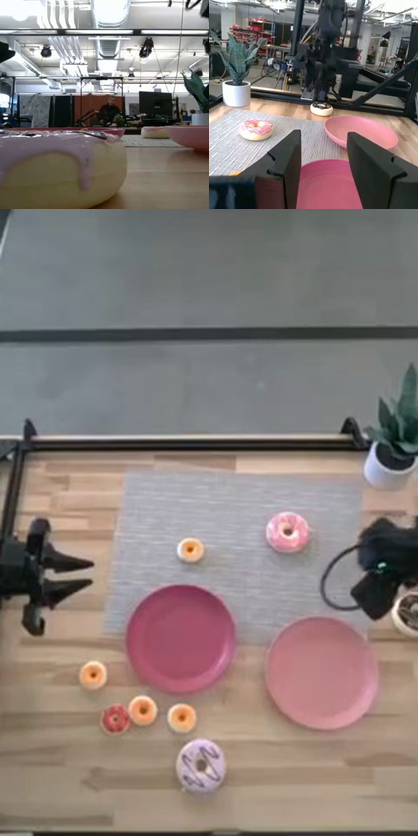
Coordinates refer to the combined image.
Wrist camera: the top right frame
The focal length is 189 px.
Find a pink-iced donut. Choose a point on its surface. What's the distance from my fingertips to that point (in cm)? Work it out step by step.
Where the fingertips would meet: at (327, 139), depth ≈ 11.0 cm
Pink-iced donut: at (256, 129), depth ≈ 48.6 cm
Forward = object depth − fingertip depth = 48.6 − 11.0 = 37.6 cm
Right of the fingertips ≈ -14.9 cm
Down from the fingertips ≈ 4.0 cm
Total distance = √(forward² + right² + down²) = √(37.6² + (-14.9)² + 4.0²) = 40.6 cm
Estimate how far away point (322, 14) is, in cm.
46.0
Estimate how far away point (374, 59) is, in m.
4.296
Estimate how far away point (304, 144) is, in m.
0.475
